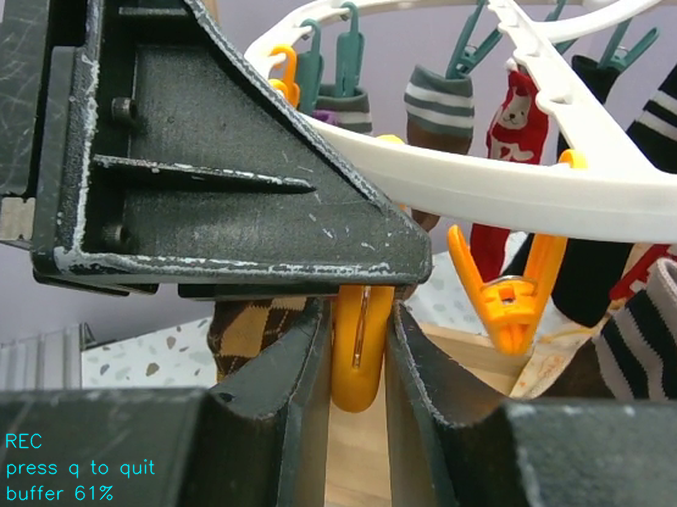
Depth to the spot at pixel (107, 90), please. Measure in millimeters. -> 108 mm
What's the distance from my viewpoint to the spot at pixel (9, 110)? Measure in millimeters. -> 107 mm
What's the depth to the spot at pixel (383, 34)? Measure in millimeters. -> 567 mm
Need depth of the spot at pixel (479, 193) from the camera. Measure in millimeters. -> 110 mm
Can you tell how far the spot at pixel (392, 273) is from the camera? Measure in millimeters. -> 117 mm
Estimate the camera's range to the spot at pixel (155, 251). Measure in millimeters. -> 111 mm
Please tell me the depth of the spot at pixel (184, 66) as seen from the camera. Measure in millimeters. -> 121 mm
